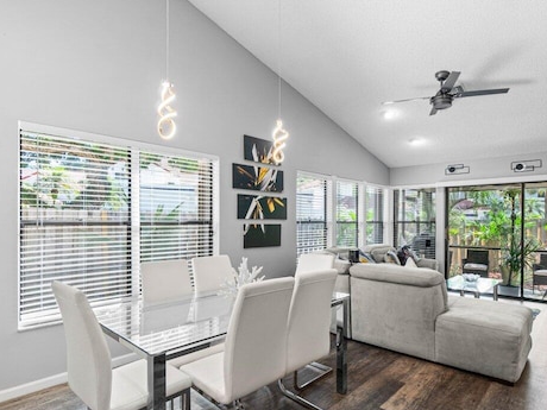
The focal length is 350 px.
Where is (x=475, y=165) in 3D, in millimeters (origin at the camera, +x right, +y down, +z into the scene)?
(3739, -720, 6509)

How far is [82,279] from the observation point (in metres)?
3.09

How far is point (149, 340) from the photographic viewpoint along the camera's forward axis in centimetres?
179

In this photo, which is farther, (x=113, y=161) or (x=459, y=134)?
(x=459, y=134)

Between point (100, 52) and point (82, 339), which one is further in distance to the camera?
point (100, 52)

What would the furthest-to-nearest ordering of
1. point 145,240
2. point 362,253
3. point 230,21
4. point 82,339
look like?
point 362,253
point 230,21
point 145,240
point 82,339

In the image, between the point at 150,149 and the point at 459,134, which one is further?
the point at 459,134

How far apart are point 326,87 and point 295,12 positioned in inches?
55.8

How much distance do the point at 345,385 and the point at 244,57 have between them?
3.93 meters

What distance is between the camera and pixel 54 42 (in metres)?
2.96

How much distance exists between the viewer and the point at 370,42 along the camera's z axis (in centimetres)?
398

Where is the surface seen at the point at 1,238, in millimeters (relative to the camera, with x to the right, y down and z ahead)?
(-2076, 257, 2663)

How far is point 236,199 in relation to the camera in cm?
434

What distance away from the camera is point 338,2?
11.7 feet

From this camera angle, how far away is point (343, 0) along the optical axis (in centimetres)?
352

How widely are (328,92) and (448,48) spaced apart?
175 cm

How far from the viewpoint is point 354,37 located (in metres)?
3.96

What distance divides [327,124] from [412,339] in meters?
3.70

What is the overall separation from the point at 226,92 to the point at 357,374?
3.41m

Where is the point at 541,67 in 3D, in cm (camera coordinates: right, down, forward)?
(291, -149, 385)

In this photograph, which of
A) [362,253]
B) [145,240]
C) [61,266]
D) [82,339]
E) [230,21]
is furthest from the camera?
[362,253]

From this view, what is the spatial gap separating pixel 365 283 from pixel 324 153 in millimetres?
2738

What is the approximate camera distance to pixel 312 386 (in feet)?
9.16
